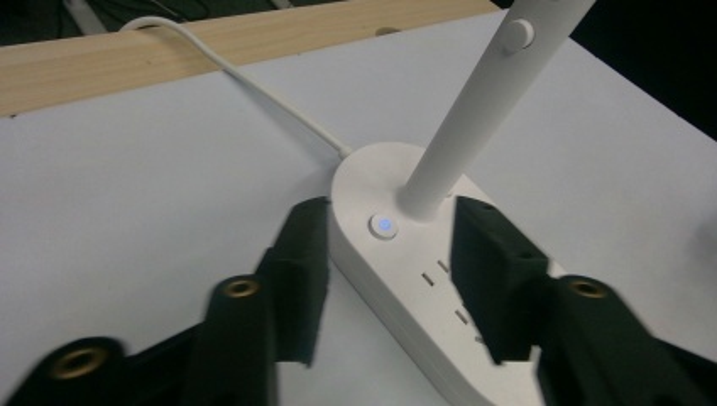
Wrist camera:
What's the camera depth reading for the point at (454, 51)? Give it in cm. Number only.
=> 39.2
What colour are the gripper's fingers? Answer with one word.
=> Black
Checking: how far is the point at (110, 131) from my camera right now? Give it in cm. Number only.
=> 22.7
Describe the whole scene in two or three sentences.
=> A white device with a rounded base, power outlet slots and a slanted post sits on a pale surface, with a cord running from its back. A small button on the base glows blue, and two dark gripper fingers reach in from the bottom of the view. A light wooden strip runs along the far side, with a dark area beyond it.
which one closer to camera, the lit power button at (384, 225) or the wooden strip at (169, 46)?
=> lit power button
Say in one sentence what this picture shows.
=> A robot gripper is held open over a white device with outlet slots, a small glowing button and an upright post.
